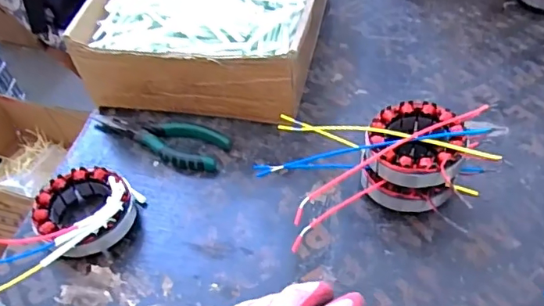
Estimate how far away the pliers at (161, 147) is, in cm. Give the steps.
Edge pixels: (94, 120), (231, 148)
Actual size across the view ≈ 14.7 cm
Size in the image = √((231 − 94)² + (148 − 120)²) = 140 px
Focal length ≈ 510 px
Distance from the camera = focal length × actual size ÷ size in the image = 510 × 14.7 ÷ 140 = 53.5 cm
